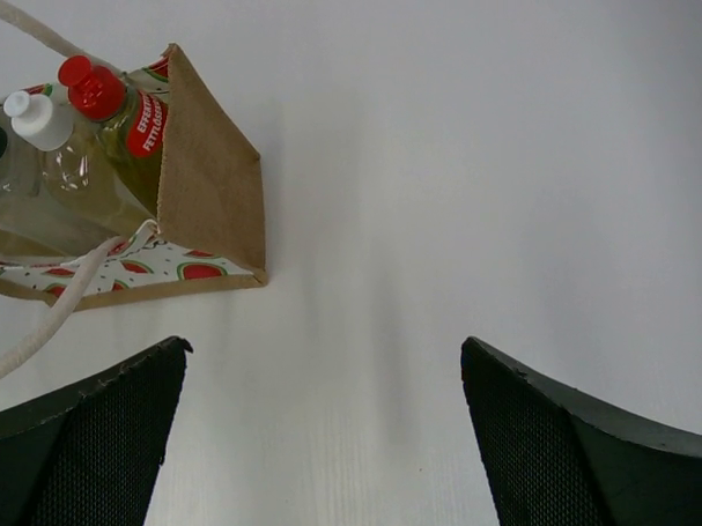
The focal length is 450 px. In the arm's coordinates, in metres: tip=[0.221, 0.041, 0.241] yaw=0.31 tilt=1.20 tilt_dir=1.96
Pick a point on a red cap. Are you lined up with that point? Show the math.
Red cap: at (96, 93)
Going straight down, the gripper lands at: (384, 396)
Error right in the image ~ -0.139 m
Error up in the image ~ 0.154 m
Image right, in the arm's axes = (cos(yaw), sin(yaw)) = (cos(0.31), sin(0.31)) = (0.952, 0.305)
Image up, in the arm's axes = (-sin(yaw), cos(yaw)) = (-0.305, 0.952)
Move = error right * image right + error up * image up = -0.139 * (0.952, 0.305) + 0.154 * (-0.305, 0.952) = (-0.179, 0.104) m
New position = tip + move = (0.221, 0.041) + (-0.179, 0.104) = (0.042, 0.145) m
Length of the move = sqrt((-0.179)**2 + 0.104**2) = 0.207 m
Lined up (within 0.02 m)? 0.207 >= 0.02, so no
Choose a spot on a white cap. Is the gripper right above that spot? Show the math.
White cap: at (45, 124)
Going straight down, the gripper lands at: (384, 396)
Error right in the image ~ -0.187 m
Error up in the image ~ 0.152 m
Image right, in the arm's axes = (cos(yaw), sin(yaw)) = (cos(0.31), sin(0.31)) = (0.952, 0.305)
Image up, in the arm's axes = (-sin(yaw), cos(yaw)) = (-0.305, 0.952)
Move = error right * image right + error up * image up = -0.187 * (0.952, 0.305) + 0.152 * (-0.305, 0.952) = (-0.224, 0.088) m
New position = tip + move = (0.221, 0.041) + (-0.224, 0.088) = (-0.003, 0.129) m
Length of the move = sqrt((-0.224)**2 + 0.088**2) = 0.241 m
Lined up (within 0.02 m)? 0.241 >= 0.02, so no
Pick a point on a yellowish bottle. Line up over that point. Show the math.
Yellowish bottle: at (130, 116)
Going straight down, the gripper lands at: (384, 396)
Error right in the image ~ -0.132 m
Error up in the image ~ 0.154 m
Image right, in the arm's axes = (cos(yaw), sin(yaw)) = (cos(0.31), sin(0.31)) = (0.952, 0.305)
Image up, in the arm's axes = (-sin(yaw), cos(yaw)) = (-0.305, 0.952)
Move = error right * image right + error up * image up = -0.132 * (0.952, 0.305) + 0.154 * (-0.305, 0.952) = (-0.173, 0.106) m
New position = tip + move = (0.221, 0.041) + (-0.173, 0.106) = (0.048, 0.147) m
Length of the move = sqrt((-0.173)**2 + 0.106**2) = 0.203 m
Lined up before moving (within 0.02 m)? 0.203 >= 0.02, so no
